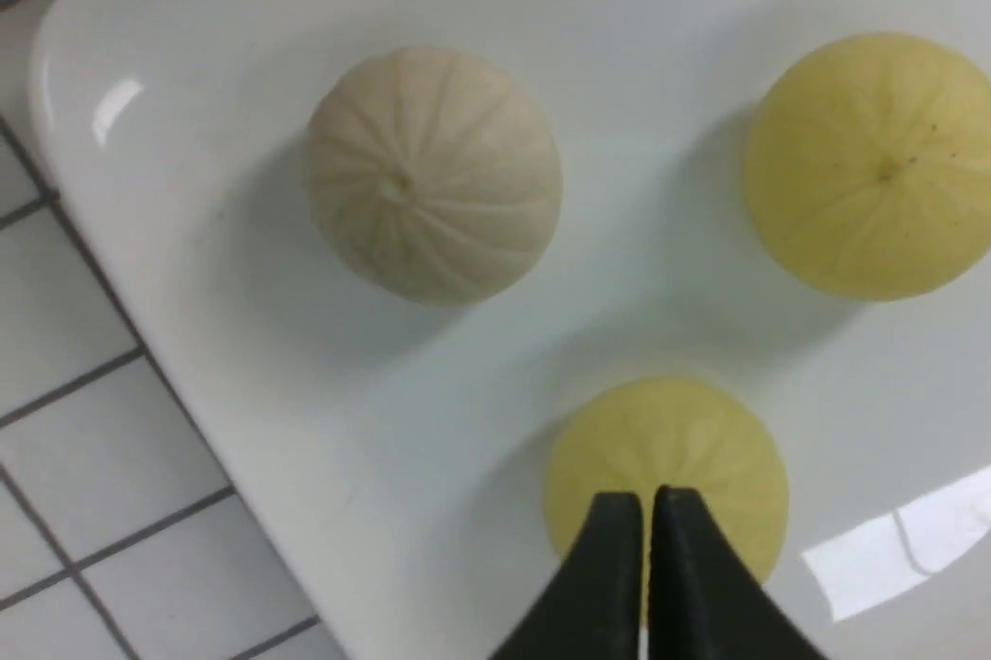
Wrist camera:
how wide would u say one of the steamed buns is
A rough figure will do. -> roughly 5 cm
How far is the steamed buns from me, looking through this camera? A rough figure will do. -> roughly 15 cm
